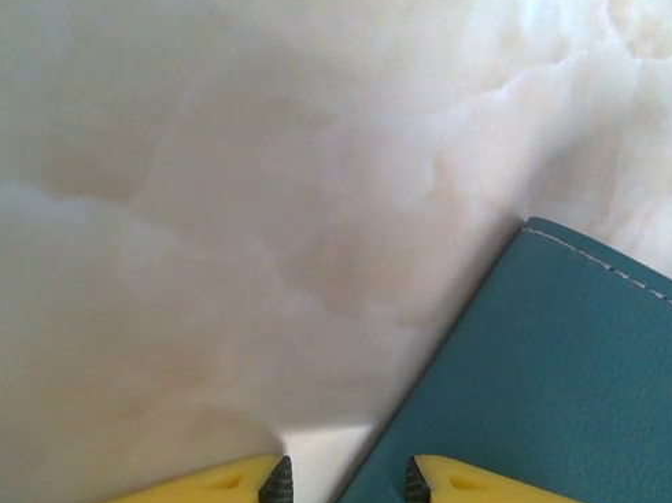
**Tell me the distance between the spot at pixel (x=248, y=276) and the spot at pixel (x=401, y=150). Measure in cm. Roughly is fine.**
3

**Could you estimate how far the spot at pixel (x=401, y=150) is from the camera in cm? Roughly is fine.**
8

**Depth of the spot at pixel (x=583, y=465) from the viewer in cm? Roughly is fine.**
9

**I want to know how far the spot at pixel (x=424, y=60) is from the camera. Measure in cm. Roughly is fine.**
8

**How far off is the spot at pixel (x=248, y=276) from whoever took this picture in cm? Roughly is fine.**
7

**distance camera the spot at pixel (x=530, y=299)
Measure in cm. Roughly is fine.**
10

